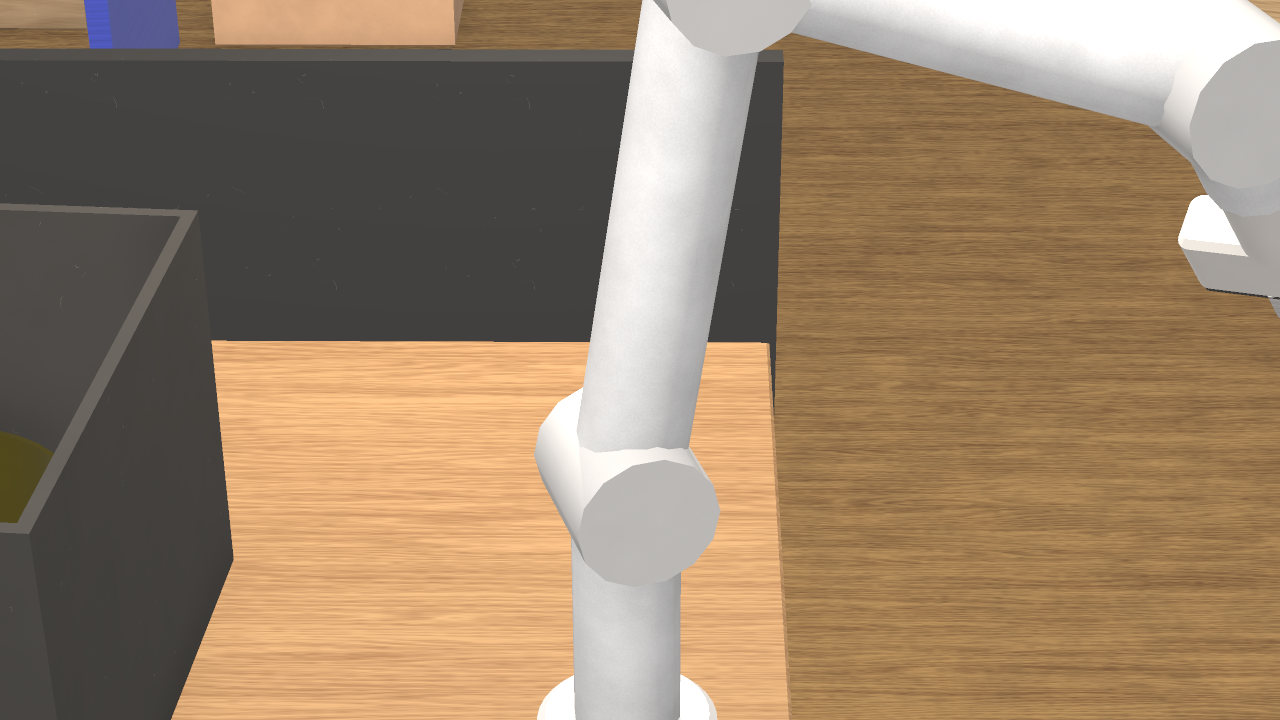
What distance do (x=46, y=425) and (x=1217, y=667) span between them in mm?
1756

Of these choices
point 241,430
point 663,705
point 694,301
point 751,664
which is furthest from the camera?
point 241,430

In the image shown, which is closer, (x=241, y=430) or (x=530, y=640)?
(x=530, y=640)

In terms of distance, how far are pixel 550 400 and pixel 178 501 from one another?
0.33m

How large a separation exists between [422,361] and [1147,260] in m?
2.22

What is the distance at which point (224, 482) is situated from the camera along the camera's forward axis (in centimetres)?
139.6

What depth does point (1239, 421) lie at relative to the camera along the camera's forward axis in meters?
3.27

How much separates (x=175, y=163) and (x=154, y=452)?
50.3cm

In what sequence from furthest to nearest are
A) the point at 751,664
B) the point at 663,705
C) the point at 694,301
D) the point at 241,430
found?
1. the point at 241,430
2. the point at 751,664
3. the point at 663,705
4. the point at 694,301

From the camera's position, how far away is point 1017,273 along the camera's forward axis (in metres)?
3.62

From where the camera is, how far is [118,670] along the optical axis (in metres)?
1.20

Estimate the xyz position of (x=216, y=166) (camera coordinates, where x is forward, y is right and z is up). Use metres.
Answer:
(1.712, -0.287, 0.131)

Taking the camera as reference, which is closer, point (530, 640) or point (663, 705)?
point (663, 705)

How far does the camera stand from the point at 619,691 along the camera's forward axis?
3.969ft

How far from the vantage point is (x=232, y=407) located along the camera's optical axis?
1.57m

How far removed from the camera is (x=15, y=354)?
1360 millimetres

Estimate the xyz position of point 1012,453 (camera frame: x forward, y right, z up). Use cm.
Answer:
(320.0, 47.2, -11.8)

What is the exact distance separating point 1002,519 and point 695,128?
2.06 m

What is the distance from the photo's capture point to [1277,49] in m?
1.04

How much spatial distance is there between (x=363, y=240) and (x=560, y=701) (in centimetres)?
56.6

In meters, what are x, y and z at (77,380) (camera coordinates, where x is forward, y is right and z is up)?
(1.365, -0.304, -0.011)

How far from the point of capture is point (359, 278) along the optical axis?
5.756 ft
